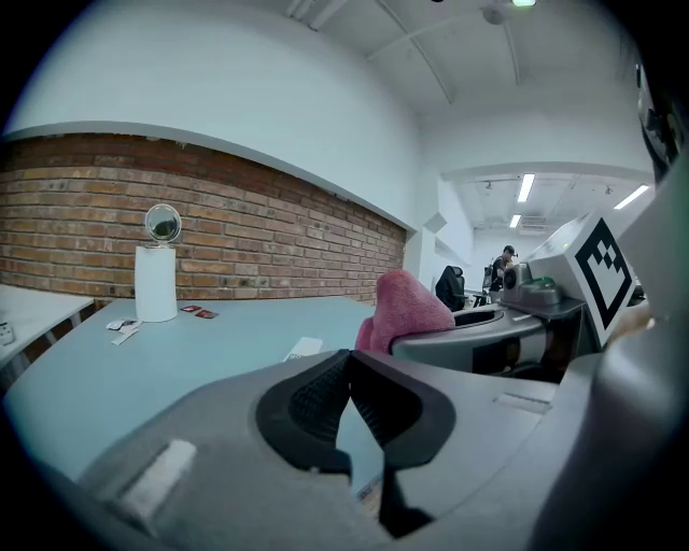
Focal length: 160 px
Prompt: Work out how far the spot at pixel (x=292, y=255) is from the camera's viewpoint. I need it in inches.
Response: approximately 33.3 in

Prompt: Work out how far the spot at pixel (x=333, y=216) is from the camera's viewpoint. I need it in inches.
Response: approximately 39.8 in

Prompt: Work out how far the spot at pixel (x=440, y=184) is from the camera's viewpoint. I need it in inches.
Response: approximately 59.0 in

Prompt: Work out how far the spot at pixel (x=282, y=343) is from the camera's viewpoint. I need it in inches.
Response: approximately 15.1 in

